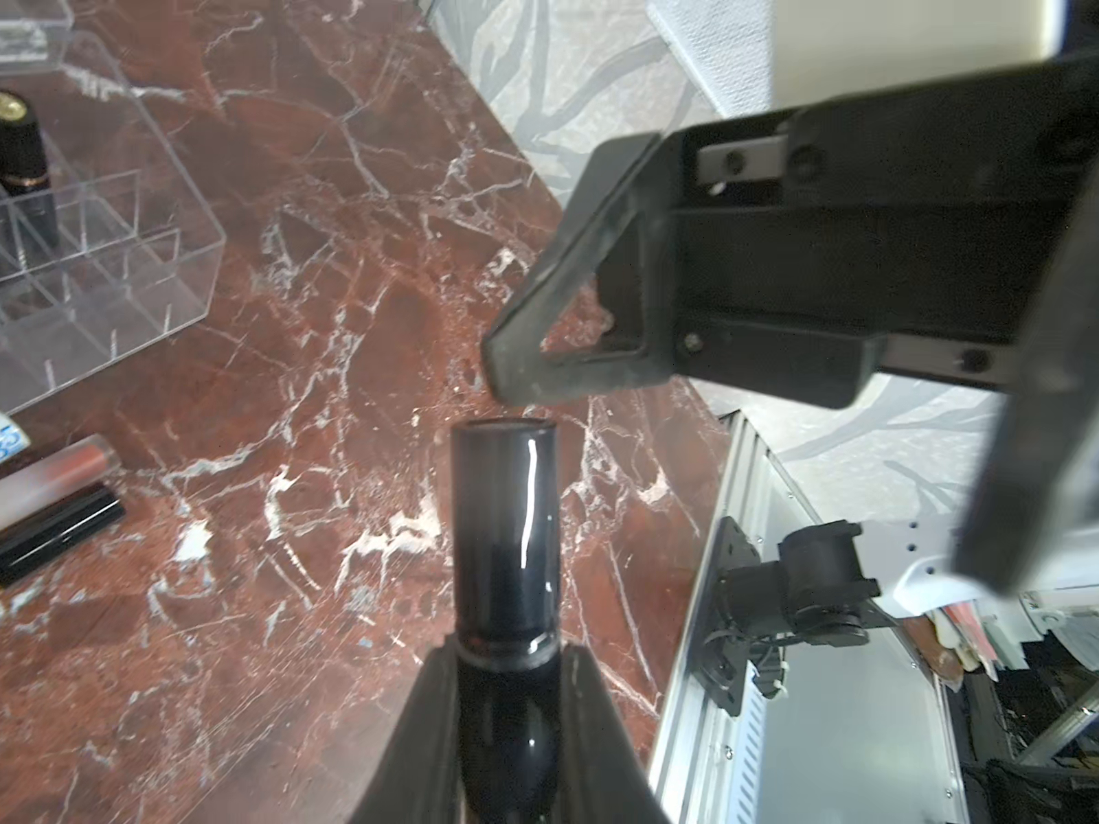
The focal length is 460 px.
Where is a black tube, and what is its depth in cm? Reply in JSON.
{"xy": [506, 485], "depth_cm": 7.7}
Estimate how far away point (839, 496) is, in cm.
72.6
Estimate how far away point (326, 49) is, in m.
0.46
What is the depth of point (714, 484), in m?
0.59
